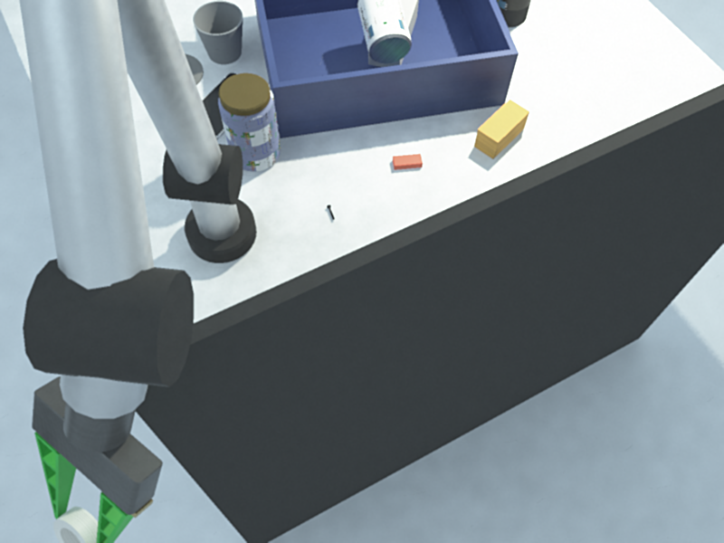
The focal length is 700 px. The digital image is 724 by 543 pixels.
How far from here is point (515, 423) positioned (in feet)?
5.856

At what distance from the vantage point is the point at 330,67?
1.266m

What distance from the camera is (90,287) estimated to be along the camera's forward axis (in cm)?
45.6

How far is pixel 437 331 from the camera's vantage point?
3.307 ft

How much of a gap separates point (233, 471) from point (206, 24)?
77.7cm

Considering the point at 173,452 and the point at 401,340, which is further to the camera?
the point at 401,340

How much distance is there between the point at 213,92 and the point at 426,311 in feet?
1.933

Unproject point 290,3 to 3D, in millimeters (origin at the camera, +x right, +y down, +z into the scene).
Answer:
(-134, -501, 1302)

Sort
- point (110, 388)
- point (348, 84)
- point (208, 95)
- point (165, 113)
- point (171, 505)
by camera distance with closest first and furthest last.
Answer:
1. point (110, 388)
2. point (165, 113)
3. point (348, 84)
4. point (208, 95)
5. point (171, 505)

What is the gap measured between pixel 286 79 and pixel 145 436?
100.0 centimetres

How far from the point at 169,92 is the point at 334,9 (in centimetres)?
69.7

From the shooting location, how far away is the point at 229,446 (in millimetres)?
963

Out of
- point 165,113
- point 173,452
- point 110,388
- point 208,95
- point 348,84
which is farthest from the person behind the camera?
point 208,95

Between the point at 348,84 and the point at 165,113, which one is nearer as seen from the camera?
the point at 165,113

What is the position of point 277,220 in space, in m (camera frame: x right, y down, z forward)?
(-0.134, -0.081, 1.105)

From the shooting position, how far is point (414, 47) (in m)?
1.294

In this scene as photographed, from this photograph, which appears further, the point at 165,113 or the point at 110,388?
the point at 165,113

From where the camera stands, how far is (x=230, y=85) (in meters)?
1.045

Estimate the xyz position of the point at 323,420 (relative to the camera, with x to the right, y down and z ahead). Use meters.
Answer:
(-0.060, 0.231, 1.080)

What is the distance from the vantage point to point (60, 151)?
453 millimetres

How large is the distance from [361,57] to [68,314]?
3.113 ft

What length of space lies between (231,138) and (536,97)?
0.547m

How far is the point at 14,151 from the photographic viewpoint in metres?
2.190
